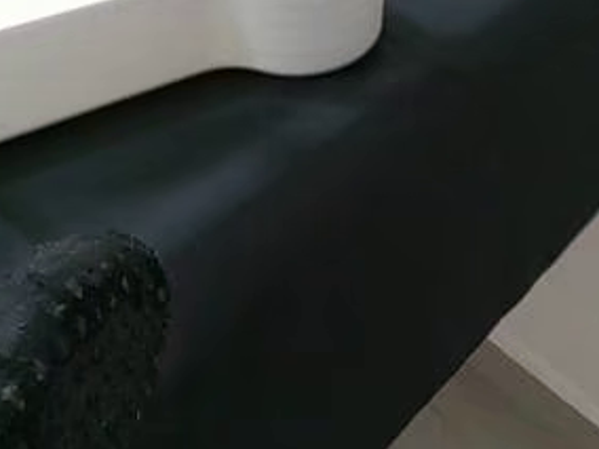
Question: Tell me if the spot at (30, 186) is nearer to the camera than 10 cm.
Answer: nope

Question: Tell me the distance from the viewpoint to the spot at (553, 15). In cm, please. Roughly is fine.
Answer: 30

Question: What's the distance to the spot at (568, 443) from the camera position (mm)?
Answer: 891

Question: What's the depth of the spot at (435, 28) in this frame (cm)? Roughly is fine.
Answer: 28

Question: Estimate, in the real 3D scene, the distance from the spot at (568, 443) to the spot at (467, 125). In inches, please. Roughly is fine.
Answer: 28

